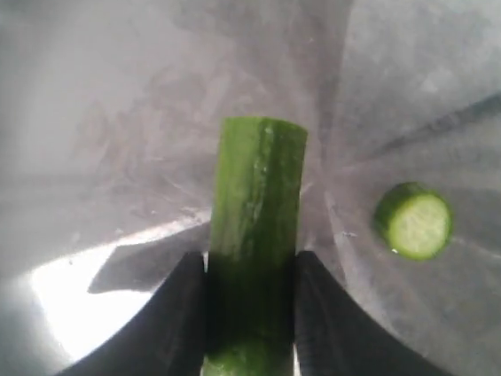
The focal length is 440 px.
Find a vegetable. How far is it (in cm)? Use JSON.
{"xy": [255, 223], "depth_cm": 10.7}
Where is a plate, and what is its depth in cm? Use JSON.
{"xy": [95, 107], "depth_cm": 15.6}
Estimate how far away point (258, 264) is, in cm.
10.6
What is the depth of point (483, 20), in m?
0.159
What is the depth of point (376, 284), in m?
0.155
